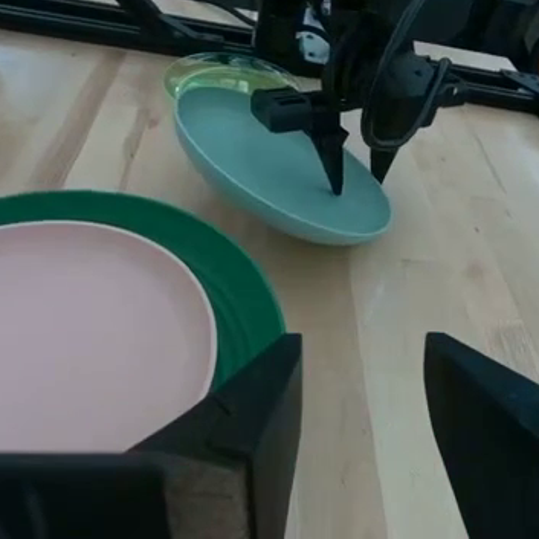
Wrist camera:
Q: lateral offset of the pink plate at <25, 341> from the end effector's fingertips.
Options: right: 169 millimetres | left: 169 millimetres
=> left: 169 millimetres
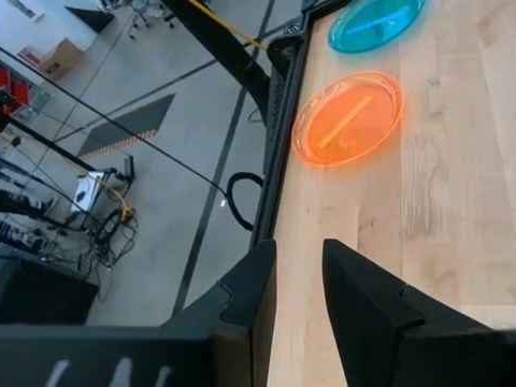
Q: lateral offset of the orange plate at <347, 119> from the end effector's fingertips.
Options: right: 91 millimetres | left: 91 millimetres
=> right: 91 millimetres
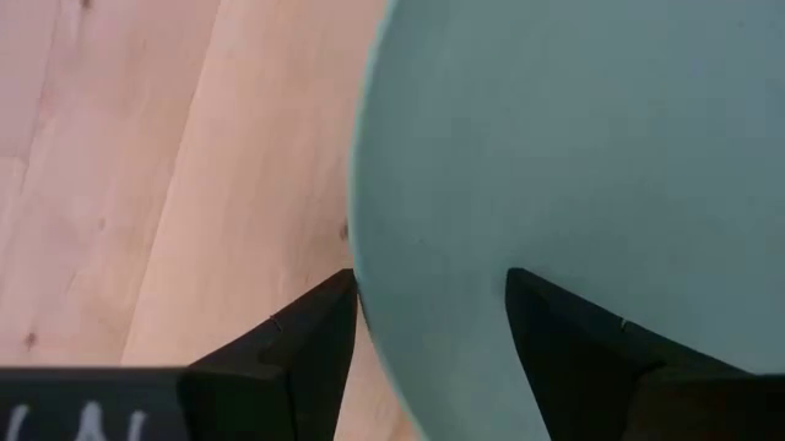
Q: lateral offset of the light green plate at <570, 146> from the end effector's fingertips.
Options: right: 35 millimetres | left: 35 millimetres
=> right: 35 millimetres
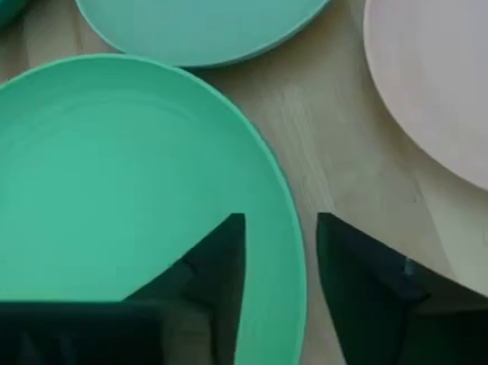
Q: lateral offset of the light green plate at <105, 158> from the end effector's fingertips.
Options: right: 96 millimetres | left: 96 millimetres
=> left: 96 millimetres
